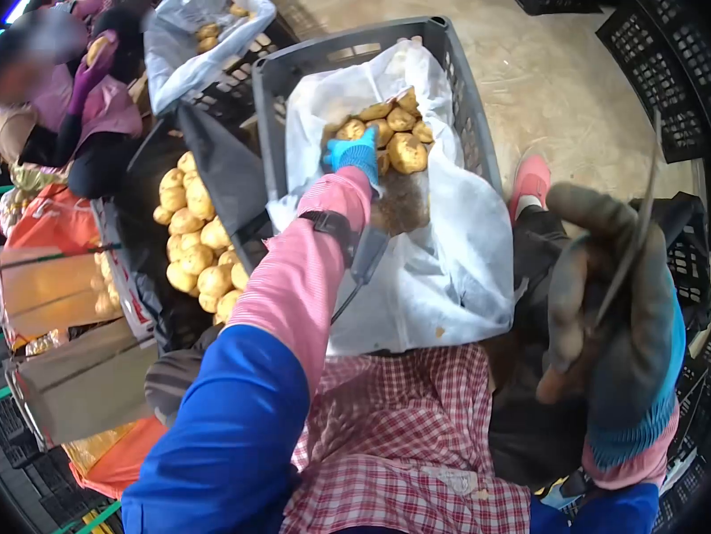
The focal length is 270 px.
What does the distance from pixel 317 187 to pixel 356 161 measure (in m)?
0.087

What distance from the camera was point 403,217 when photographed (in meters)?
0.598

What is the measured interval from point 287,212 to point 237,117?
1.519 ft

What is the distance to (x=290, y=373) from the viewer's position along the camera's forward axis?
0.197 meters

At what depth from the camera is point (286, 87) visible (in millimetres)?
403

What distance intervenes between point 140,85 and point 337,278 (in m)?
1.351

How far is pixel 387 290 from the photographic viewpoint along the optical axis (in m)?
0.418

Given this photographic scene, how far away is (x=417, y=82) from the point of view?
12.65 inches

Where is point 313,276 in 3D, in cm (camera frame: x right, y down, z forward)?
(-4.1, 1.0, 26.4)

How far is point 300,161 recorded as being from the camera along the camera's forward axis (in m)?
0.420

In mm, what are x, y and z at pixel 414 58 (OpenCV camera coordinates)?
(95, -322, 326)

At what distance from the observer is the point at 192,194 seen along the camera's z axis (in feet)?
1.588

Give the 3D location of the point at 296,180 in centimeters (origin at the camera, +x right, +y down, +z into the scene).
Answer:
(-9.3, -13.8, 41.2)

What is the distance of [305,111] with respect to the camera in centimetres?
40.9

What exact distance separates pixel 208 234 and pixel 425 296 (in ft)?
1.569

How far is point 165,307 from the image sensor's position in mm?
530

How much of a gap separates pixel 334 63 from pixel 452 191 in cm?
31.1
